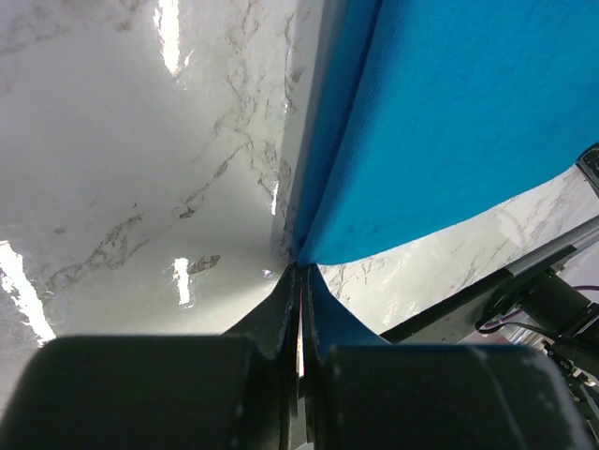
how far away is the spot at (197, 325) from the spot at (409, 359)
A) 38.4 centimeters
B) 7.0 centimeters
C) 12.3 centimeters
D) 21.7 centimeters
C
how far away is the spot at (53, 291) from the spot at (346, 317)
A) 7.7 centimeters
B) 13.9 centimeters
A
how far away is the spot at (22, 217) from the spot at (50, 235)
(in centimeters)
0.7 centimeters
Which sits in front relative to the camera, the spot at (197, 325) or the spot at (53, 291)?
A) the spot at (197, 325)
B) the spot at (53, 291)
B
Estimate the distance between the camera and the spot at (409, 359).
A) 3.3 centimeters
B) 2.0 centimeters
A
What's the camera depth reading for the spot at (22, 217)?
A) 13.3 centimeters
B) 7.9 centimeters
B
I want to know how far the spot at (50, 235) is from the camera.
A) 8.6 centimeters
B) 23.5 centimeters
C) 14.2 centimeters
A
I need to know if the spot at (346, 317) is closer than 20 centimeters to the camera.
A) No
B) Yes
B
